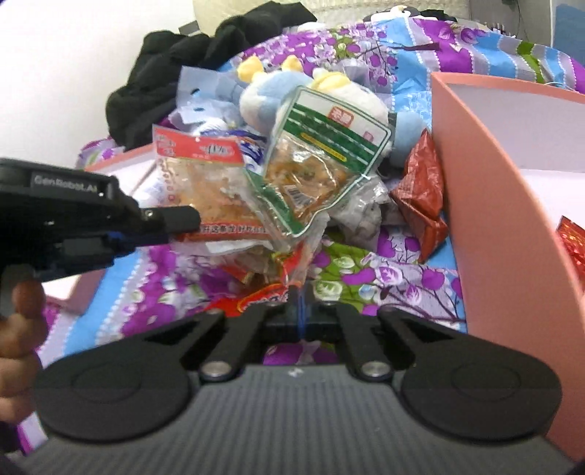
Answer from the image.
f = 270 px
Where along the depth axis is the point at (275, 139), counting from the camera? 25.5 centimeters
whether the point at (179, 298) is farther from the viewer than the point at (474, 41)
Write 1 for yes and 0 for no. 0
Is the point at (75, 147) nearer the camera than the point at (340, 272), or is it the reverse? the point at (340, 272)
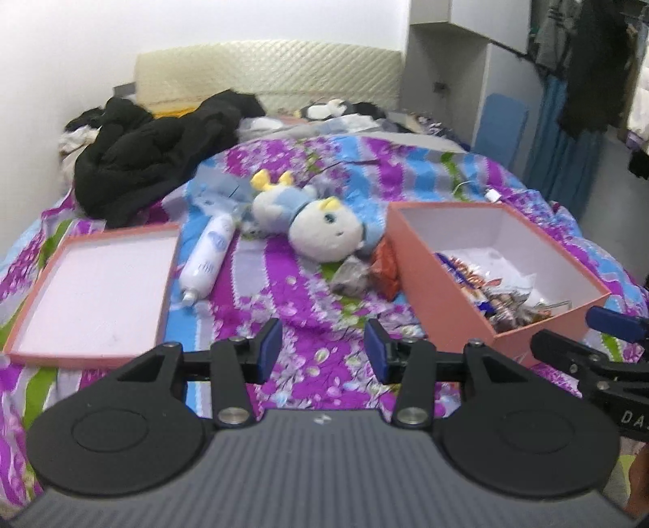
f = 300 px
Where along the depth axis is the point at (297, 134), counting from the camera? 96.4 centimeters
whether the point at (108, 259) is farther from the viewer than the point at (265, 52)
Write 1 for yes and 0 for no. 0
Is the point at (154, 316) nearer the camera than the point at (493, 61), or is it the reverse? the point at (154, 316)
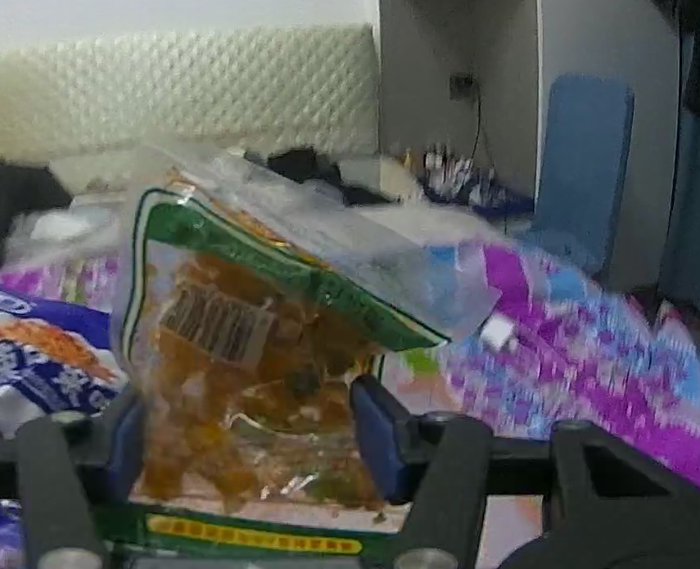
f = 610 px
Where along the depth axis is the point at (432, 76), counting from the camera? 224.8 centimeters
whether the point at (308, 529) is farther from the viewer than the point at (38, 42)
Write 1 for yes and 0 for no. 0
